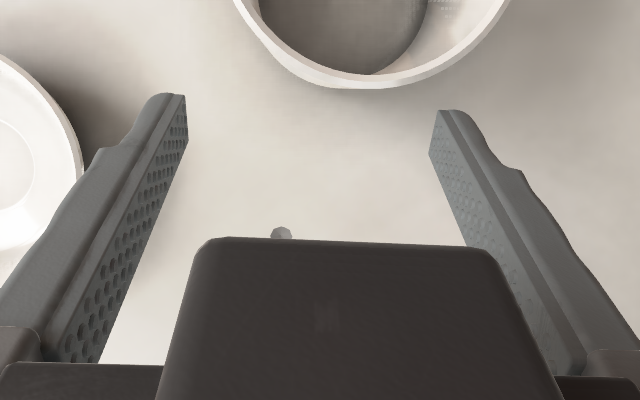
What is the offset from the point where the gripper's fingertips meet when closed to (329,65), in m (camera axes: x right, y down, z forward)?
(0.007, -0.038, 0.068)

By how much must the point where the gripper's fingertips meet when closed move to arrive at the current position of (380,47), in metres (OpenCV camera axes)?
(0.031, -0.046, 0.067)

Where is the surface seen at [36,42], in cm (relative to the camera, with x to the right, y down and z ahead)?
(-13.0, -7.2, 23.2)

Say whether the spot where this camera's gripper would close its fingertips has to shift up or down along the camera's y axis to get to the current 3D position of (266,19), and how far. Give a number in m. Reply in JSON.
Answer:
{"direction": "up", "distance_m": 0.057}

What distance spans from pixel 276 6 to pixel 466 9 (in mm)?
92

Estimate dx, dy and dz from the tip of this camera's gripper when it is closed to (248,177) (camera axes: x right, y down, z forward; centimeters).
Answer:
(-3.3, 1.4, 8.2)

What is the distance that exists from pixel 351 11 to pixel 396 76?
3.76 inches

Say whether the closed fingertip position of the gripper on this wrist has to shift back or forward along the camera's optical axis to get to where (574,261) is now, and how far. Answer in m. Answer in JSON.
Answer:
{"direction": "back", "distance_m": 0.064}

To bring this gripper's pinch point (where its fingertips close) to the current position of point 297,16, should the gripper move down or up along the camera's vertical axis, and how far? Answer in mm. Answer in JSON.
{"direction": "up", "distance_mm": 59}

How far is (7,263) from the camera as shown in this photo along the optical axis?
0.23 metres

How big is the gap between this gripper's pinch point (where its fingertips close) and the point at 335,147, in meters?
0.08

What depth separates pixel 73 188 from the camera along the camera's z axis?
111 mm

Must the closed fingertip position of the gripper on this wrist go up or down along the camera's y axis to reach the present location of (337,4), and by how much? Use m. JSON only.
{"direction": "up", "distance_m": 0.064}

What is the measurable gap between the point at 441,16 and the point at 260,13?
0.262 feet

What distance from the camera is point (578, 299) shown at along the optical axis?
0.09 m

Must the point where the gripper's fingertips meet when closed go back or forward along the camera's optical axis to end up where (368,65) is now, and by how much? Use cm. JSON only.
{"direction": "forward", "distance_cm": 6.9}

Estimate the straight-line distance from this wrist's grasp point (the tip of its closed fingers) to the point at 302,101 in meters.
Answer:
0.08

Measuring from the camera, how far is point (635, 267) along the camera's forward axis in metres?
0.27

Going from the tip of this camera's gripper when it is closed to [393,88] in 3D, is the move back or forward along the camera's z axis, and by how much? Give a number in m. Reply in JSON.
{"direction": "forward", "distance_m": 0.077}

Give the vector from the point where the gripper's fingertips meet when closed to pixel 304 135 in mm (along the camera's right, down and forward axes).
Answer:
(-5, -7, 80)
